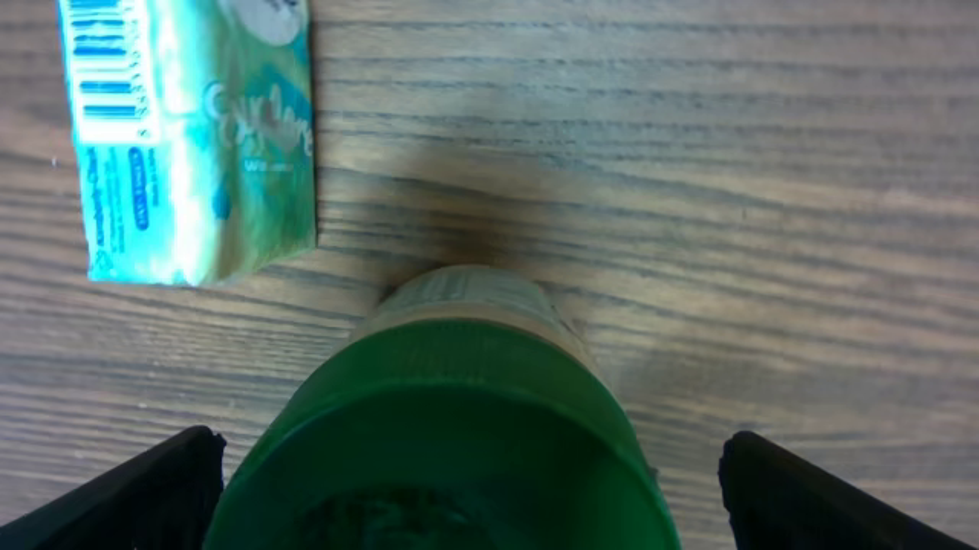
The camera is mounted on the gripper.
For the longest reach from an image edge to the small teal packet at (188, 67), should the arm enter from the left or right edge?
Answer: right
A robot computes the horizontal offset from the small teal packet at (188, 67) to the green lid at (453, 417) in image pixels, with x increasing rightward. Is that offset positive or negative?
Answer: positive
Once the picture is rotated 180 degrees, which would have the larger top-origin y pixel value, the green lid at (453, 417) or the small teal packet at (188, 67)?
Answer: the small teal packet
